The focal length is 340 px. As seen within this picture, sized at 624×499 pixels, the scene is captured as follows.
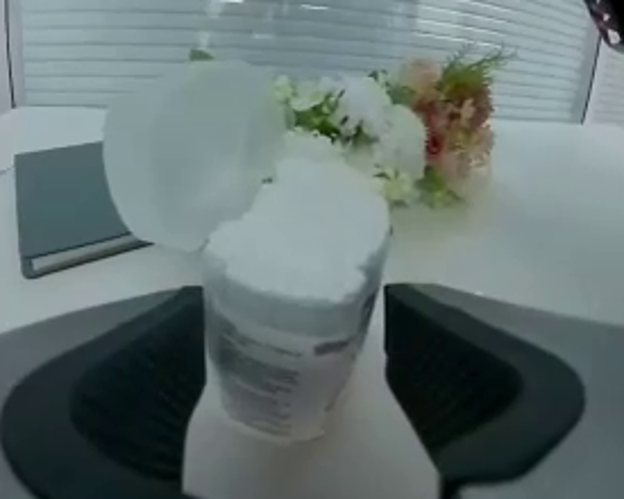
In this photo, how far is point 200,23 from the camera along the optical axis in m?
0.37

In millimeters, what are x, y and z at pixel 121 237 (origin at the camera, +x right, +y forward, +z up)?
(-106, 182, 2)

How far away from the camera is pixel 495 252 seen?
22.8 centimetres

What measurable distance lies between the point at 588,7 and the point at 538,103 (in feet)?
1.55

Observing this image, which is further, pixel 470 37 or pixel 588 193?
pixel 470 37

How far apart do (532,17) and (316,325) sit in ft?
2.38

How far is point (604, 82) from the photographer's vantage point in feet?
1.97

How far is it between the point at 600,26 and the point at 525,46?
1.330 feet

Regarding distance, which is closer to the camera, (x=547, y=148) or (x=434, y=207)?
(x=434, y=207)

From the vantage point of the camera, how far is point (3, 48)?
30.2 centimetres

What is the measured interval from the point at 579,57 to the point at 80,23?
94.3 cm

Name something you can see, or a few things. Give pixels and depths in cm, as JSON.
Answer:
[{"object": "cotton swab container", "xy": [296, 311], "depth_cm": 7.1}]

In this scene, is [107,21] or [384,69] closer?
[107,21]

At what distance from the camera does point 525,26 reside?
0.49 metres

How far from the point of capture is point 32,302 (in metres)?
0.15

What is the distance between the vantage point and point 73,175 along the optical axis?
21.8 cm

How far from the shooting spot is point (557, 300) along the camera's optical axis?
192 mm

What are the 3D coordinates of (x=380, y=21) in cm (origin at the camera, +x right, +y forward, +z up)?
(10.8, 42.9, 33.4)
